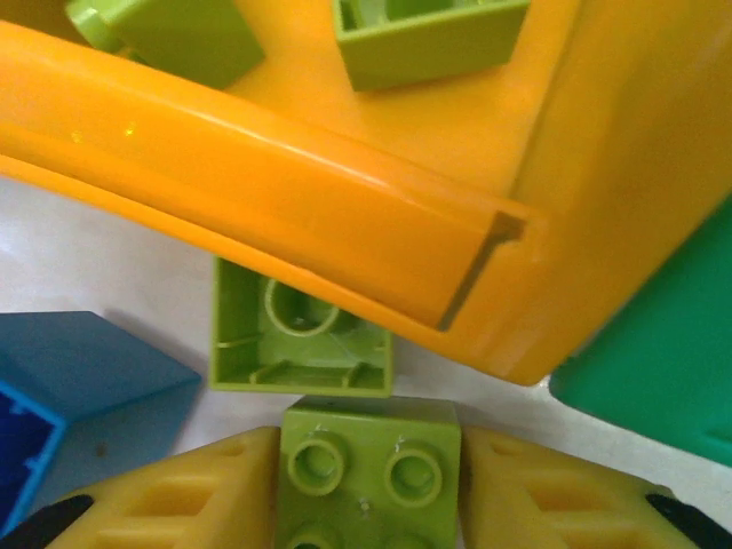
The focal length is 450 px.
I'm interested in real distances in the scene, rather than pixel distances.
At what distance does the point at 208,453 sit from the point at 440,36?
0.271ft

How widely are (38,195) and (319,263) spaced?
9.0cm

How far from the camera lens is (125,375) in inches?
3.41

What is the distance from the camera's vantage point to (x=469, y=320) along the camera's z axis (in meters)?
0.06

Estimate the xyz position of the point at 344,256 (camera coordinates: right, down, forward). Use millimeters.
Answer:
(-3, -3, 61)

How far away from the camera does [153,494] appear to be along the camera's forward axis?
0.07m

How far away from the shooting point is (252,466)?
73 millimetres

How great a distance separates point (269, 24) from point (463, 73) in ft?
0.15

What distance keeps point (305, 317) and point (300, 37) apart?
0.06m

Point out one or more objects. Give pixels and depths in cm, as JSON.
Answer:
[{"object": "studded lime brick", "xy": [368, 452], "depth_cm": 7.7}]

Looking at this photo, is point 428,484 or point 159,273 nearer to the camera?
point 428,484

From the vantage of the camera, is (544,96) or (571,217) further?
(544,96)

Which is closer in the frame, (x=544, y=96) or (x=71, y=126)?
(x=71, y=126)

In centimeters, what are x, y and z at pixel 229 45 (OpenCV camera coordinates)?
(-2.7, -4.7, 8.9)

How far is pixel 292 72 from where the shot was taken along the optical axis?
0.322ft

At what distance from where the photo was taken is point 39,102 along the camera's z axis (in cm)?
6.3

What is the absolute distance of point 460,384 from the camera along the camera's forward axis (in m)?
0.09

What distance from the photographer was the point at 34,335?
86 millimetres
